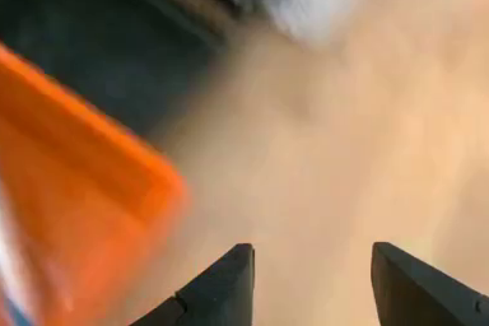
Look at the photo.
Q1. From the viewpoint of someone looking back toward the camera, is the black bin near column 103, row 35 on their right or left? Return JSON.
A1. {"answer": "right"}

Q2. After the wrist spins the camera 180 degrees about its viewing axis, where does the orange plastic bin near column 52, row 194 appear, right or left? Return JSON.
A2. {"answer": "right"}

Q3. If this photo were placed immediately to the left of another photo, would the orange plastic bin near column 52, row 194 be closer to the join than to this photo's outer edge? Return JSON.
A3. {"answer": "no"}

